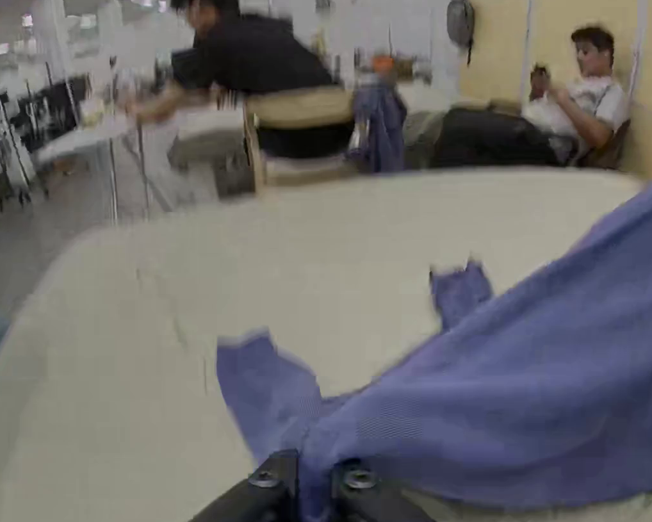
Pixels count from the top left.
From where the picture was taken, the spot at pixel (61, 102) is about 4.61 m away.
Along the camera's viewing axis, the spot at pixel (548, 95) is 1.40 m out.
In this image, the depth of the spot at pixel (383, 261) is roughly 0.68 m.
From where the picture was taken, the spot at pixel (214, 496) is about 0.34 m away.
